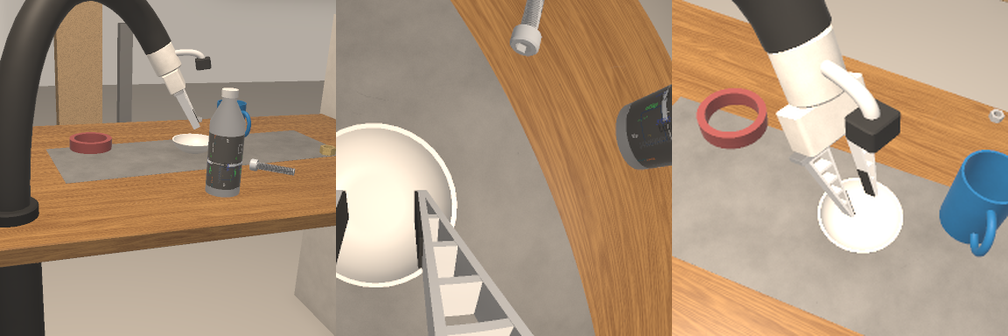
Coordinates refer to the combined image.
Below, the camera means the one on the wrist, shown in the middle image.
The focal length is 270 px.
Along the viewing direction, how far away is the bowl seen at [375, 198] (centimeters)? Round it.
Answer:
17 cm
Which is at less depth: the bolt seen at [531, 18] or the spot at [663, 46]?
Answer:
The bolt seen at [531, 18]
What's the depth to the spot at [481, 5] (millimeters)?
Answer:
215 mm
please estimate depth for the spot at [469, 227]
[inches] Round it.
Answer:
8 in
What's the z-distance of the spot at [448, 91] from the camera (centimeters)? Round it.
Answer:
20 cm
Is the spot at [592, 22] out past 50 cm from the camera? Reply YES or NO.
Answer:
NO
